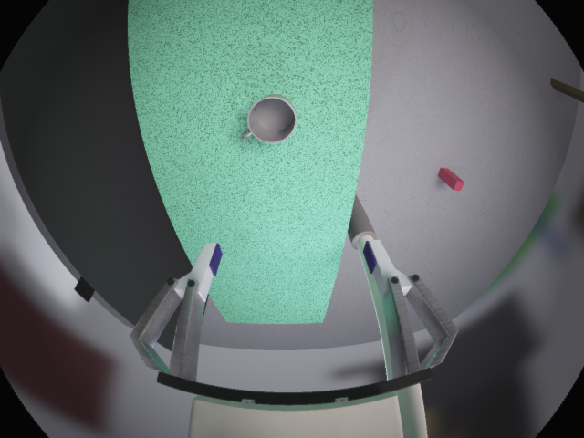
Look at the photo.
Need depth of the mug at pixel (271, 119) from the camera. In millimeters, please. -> Roughly 417 mm.
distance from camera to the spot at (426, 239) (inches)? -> Roughly 68.1 in.
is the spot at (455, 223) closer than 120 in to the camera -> Yep.
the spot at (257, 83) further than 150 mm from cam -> Yep.
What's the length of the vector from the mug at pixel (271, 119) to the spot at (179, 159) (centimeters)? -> Roughly 26.4 cm.
